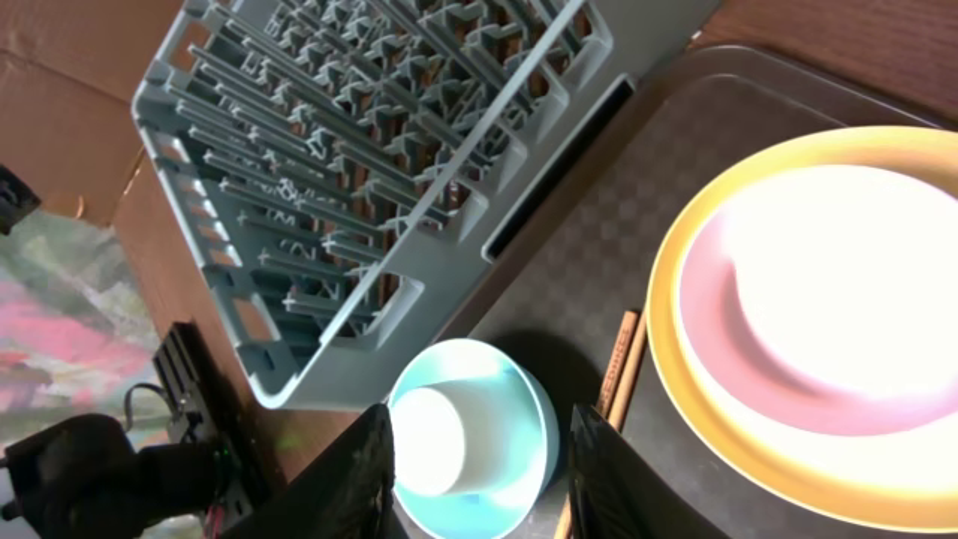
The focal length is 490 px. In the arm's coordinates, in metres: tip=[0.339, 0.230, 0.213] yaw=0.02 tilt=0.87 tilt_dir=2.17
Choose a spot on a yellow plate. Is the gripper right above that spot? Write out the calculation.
Yellow plate: pixel (876, 481)
Where the gripper would land: (680, 417)
Offset right in the picture ≈ 0.078 m
Offset up in the picture ≈ -0.027 m
Picture right, in the arm's axes = (cos(yaw), sin(yaw)) = (cos(0.02), sin(0.02)) = (1.000, 0.020)
Picture up, in the arm's axes = (-sin(yaw), cos(yaw)) = (-0.020, 1.000)
Move = offset right × picture right + offset up × picture up = 0.078 × (1.000, 0.020) + (-0.027) × (-0.020, 1.000) = (0.079, -0.025) m
Target = tip + move = (0.339, 0.230) + (0.079, -0.025) = (0.418, 0.205) m
Length of the move = √(0.079² + (-0.025)²) = 0.083 m
Lined up (within 0.02 m)? 0.083 ≥ 0.02, so no
